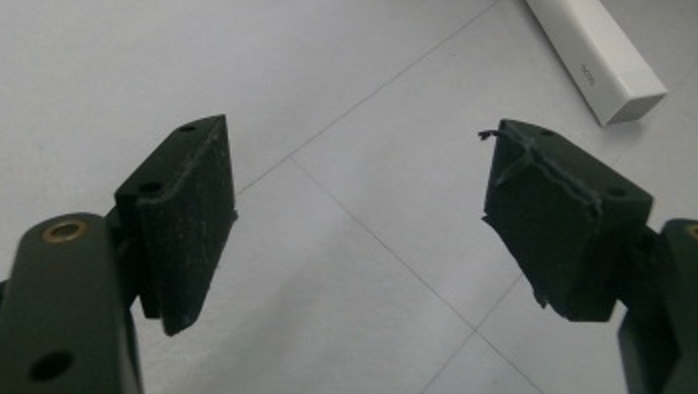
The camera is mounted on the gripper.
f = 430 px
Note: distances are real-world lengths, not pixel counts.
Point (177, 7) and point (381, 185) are 14cm apart.
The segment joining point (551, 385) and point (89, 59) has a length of 22cm.
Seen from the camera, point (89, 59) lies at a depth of 19cm.
